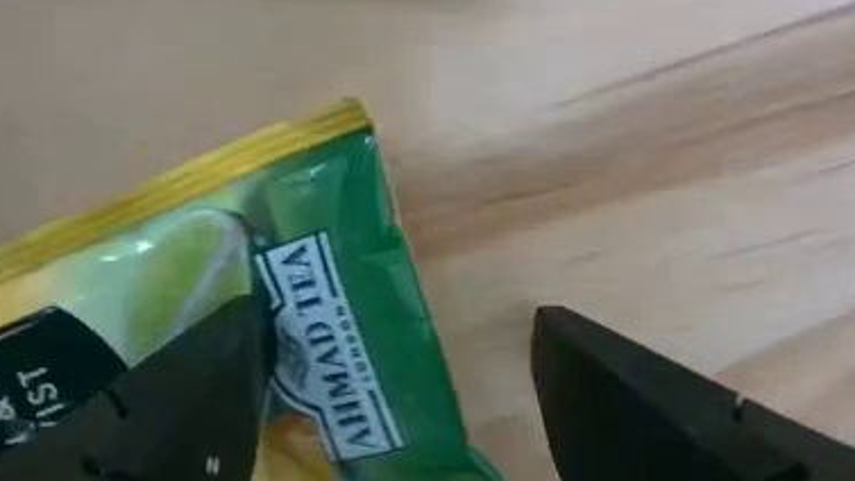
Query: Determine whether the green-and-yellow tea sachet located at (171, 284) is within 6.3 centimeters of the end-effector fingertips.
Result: yes
